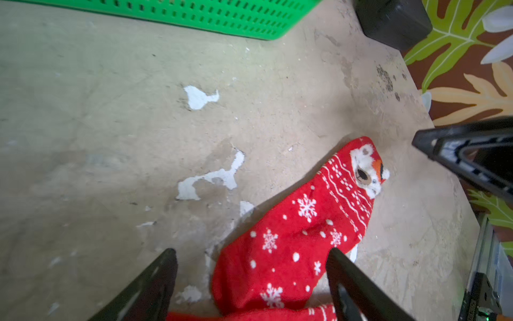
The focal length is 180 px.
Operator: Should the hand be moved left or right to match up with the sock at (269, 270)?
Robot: right
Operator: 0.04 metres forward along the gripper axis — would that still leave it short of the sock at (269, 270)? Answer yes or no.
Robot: no
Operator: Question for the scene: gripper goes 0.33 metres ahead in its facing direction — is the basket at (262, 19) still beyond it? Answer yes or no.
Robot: no
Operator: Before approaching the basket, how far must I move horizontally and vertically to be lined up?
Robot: right 0.01 metres, up 0.12 metres
